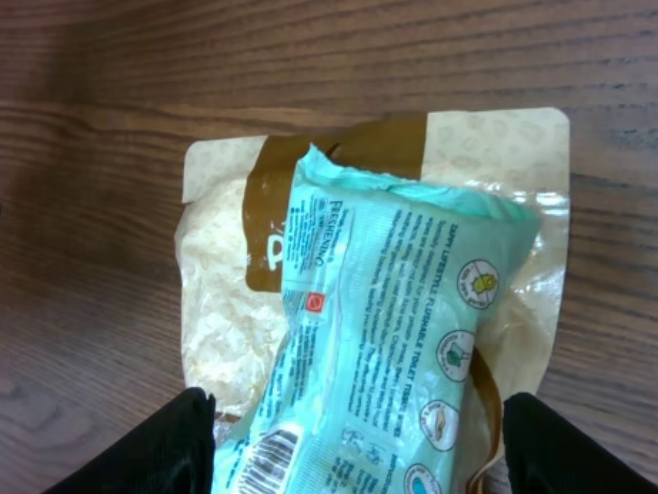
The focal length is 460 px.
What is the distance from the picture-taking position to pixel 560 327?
0.453 feet

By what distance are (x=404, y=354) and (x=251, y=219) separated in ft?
0.279

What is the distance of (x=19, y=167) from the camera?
27.7cm

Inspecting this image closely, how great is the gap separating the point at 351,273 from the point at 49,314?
0.214 meters

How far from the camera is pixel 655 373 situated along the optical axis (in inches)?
4.93

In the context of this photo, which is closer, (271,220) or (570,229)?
(570,229)

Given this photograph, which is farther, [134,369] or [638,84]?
[134,369]

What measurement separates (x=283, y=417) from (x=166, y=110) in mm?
152

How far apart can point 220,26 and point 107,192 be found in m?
0.100

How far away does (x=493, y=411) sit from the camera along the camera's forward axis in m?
0.132

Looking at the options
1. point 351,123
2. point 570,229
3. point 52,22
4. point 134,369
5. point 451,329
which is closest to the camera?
point 451,329

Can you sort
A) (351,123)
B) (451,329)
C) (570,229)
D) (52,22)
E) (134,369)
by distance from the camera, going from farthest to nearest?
1. (52,22)
2. (134,369)
3. (351,123)
4. (570,229)
5. (451,329)

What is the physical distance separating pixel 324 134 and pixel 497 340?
97 mm

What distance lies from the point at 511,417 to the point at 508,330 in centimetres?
5.9

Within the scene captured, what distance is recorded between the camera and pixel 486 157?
142 millimetres

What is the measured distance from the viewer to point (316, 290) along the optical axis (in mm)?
131

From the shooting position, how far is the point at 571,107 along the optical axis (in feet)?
0.443

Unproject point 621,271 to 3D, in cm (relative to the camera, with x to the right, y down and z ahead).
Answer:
(8.7, 0.7, 12.9)

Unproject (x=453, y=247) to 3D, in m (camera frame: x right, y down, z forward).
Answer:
(0.032, 0.000, 0.117)

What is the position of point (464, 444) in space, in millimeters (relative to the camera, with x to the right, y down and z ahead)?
(38, 56, 127)

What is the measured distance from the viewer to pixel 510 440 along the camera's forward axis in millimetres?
90

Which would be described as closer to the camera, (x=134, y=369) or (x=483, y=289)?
(x=483, y=289)

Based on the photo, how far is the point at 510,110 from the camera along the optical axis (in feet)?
0.467
